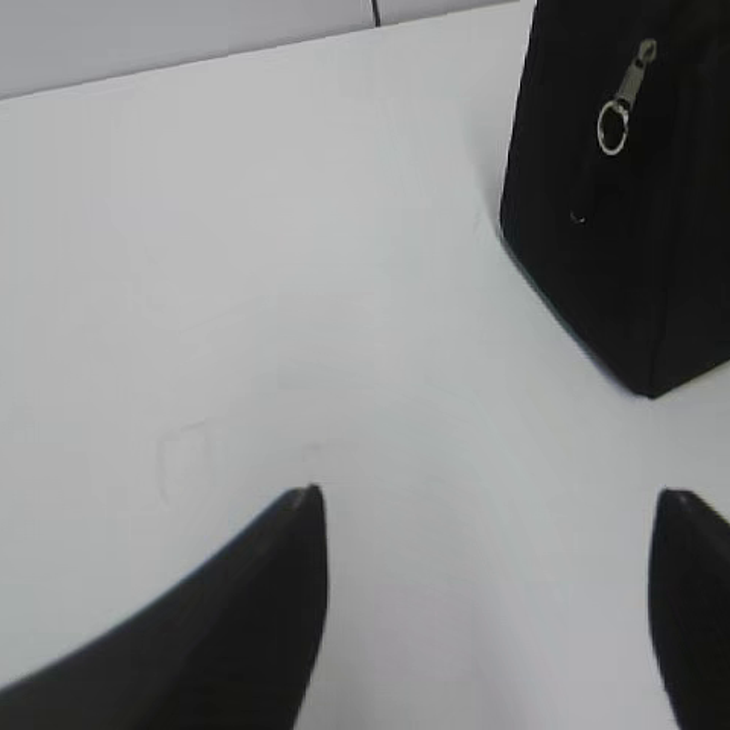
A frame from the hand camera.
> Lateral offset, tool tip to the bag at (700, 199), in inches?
3.2 in right, approximately.
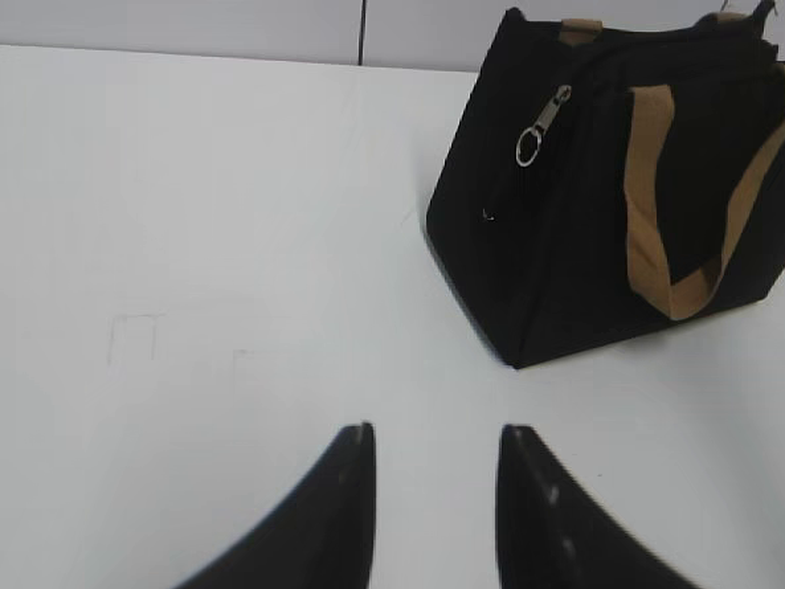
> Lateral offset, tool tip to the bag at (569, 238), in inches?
3.0 in right, approximately.
